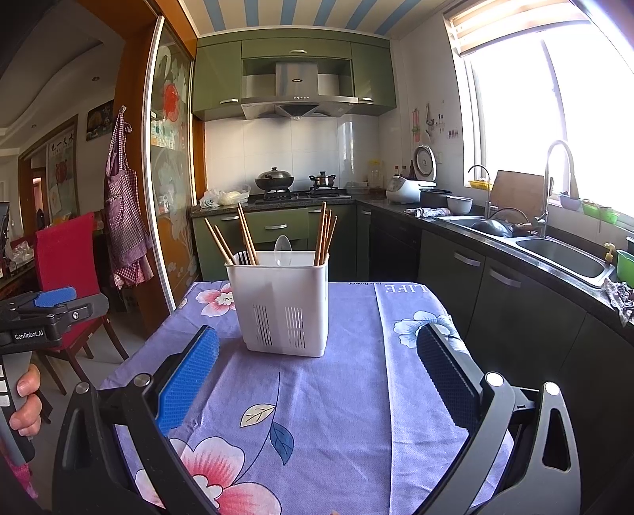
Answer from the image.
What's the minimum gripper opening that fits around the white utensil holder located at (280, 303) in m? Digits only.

0.14

